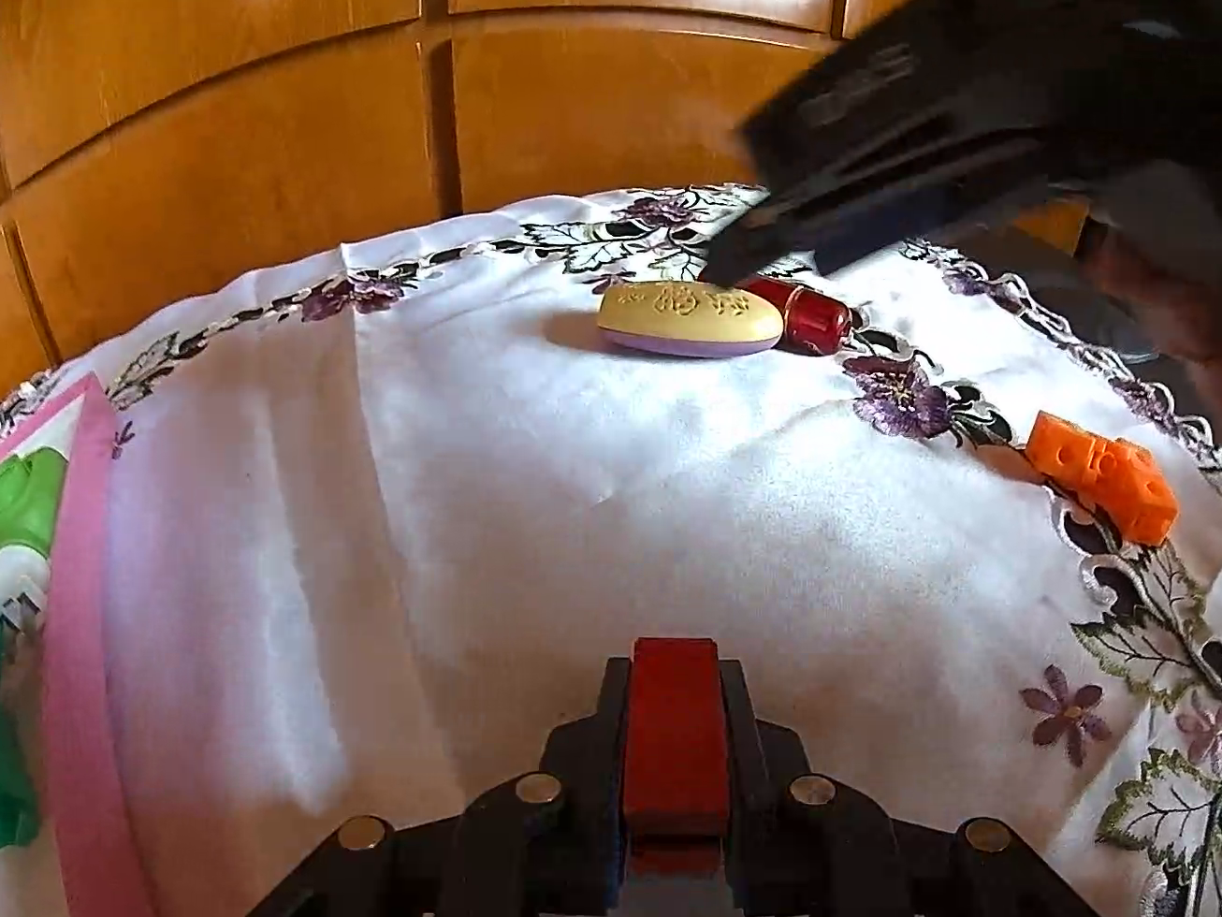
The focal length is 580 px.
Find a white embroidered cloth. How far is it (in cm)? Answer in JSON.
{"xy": [400, 502], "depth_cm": 15.8}
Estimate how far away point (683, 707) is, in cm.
9.3
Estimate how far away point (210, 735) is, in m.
0.10
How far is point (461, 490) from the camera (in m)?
0.16
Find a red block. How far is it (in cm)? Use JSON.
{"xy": [676, 793], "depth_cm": 7.7}
